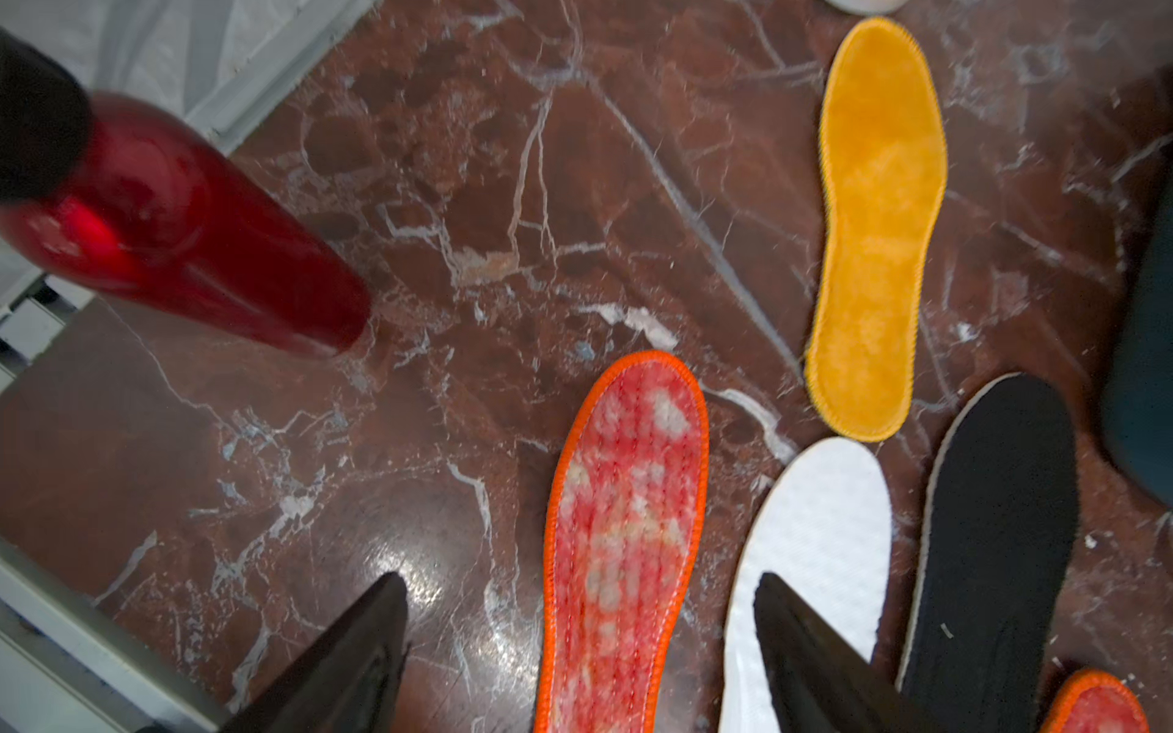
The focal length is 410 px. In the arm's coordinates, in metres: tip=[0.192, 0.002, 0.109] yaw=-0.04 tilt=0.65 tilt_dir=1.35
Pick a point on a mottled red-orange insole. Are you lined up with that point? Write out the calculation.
Mottled red-orange insole: pixel (625, 515)
Going straight down, the gripper lands at: (556, 521)
Gap right in the image ≈ 0.032 m
Gap up in the image ≈ 0.001 m
Image right, in the arm's axes = (cos(yaw), sin(yaw)) = (cos(-0.04), sin(-0.04)) = (0.999, -0.040)
Image up, in the arm's axes = (-sin(yaw), cos(yaw)) = (0.040, 0.999)
Move = gap right * image right + gap up * image up = 0.032 * (0.999, -0.040) + 0.001 * (0.040, 0.999) = (0.032, 0.000) m
Goal = tip + move = (0.192, 0.002) + (0.032, 0.000) = (0.224, 0.002) m
Distance to move = sqrt(0.032^2 + 0.000^2) = 0.032 m
Lined up (within 0.02 m)? 0.032 >= 0.02, so no
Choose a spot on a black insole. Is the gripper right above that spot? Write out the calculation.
Black insole: pixel (1004, 492)
Going straight down, the gripper lands at: (556, 521)
Gap right in the image ≈ 0.234 m
Gap up in the image ≈ 0.008 m
Image right, in the arm's axes = (cos(yaw), sin(yaw)) = (cos(-0.04), sin(-0.04)) = (0.999, -0.040)
Image up, in the arm's axes = (-sin(yaw), cos(yaw)) = (0.040, 0.999)
Move = gap right * image right + gap up * image up = 0.234 * (0.999, -0.040) + 0.008 * (0.040, 0.999) = (0.234, -0.001) m
Goal = tip + move = (0.192, 0.002) + (0.234, -0.001) = (0.426, 0.001) m
Distance to move = sqrt(0.234^2 + (-0.001)^2) = 0.234 m
Lined up (within 0.02 m)? 0.234 >= 0.02, so no
